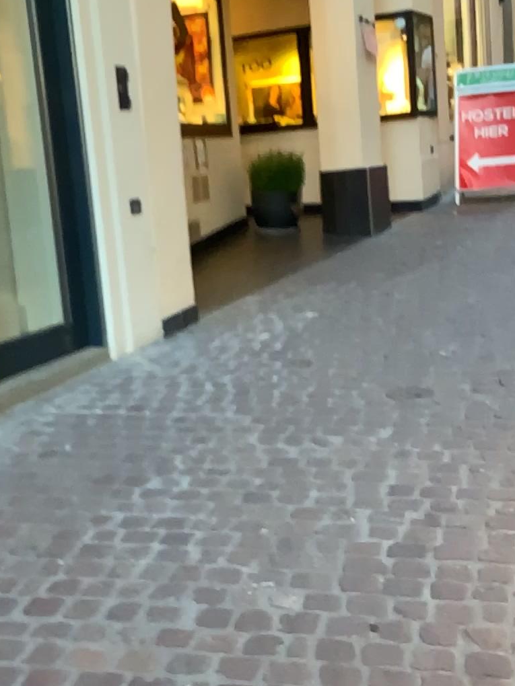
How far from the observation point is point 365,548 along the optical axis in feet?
9.56

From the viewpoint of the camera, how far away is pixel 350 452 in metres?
3.63

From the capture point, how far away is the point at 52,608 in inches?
105

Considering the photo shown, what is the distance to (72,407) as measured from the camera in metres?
4.31

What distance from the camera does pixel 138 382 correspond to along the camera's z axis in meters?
4.58

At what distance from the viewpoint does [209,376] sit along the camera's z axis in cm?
456

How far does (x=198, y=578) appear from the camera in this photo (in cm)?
279

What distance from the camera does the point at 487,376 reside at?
14.4 ft

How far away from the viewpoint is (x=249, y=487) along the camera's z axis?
3376 millimetres
